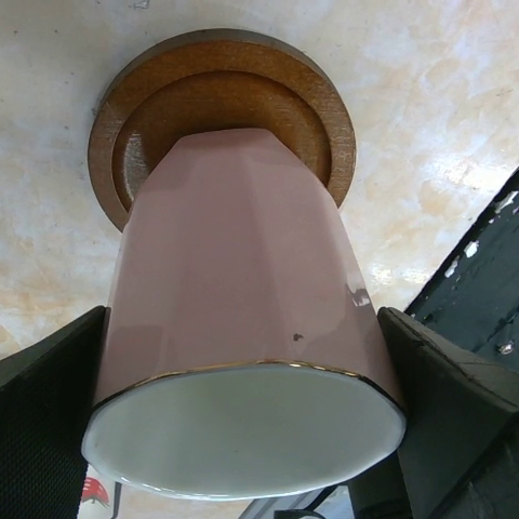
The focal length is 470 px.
How much distance separates the camera from the mauve cup? Answer: Roughly 10.1 cm.
Find the left/right offset of the mauve cup relative to the tips of the gripper. Answer: 0.1 cm to the right.
